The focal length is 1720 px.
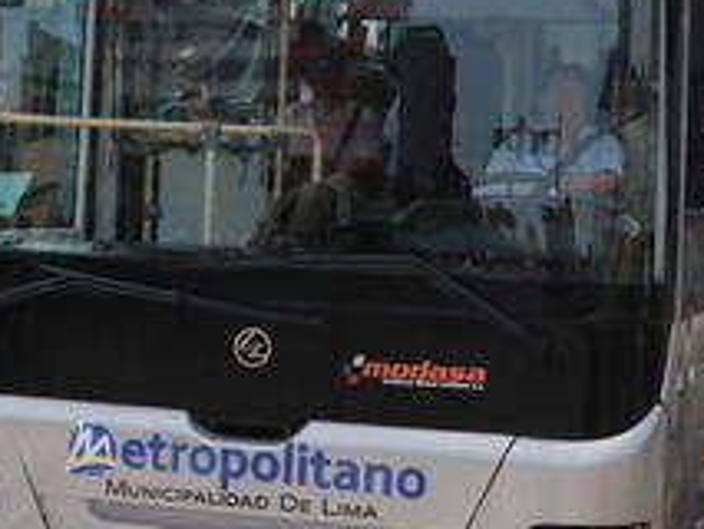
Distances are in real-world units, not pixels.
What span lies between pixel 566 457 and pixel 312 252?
0.98 meters

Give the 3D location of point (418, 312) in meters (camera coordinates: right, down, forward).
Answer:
(0.20, 0.14, 5.15)

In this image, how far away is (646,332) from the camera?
5152 millimetres

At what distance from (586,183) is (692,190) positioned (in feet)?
2.06

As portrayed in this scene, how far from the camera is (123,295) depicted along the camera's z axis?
543 cm

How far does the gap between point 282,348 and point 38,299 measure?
0.84 m

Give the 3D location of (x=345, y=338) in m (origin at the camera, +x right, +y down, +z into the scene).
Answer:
(-0.02, 0.22, 5.22)

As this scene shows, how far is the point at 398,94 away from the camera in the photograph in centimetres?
523

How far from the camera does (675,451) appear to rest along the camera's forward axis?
18.4ft

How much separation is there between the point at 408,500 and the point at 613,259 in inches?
36.9

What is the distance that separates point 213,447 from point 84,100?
3.96ft

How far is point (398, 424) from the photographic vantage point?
5185 millimetres

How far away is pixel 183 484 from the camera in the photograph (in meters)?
5.36

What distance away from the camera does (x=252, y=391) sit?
17.5ft

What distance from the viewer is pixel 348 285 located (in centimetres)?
521

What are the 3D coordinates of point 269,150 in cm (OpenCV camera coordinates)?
(-26, -35, 535)

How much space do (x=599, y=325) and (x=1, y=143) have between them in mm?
2058

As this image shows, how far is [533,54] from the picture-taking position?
514 centimetres
